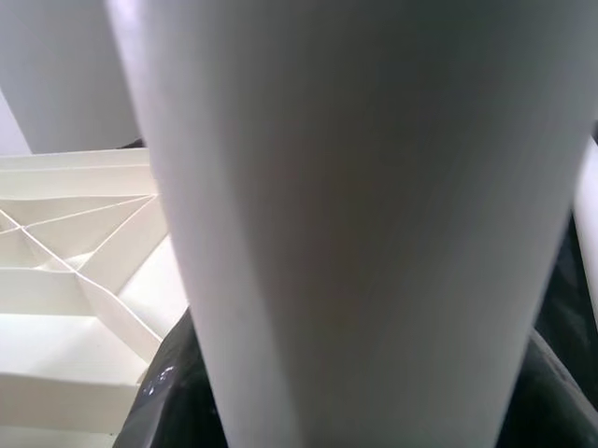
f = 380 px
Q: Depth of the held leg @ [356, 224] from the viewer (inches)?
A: Roughly 1.9in.
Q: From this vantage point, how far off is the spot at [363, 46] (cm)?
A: Roughly 4.2cm.
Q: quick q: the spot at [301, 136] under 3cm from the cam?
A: No
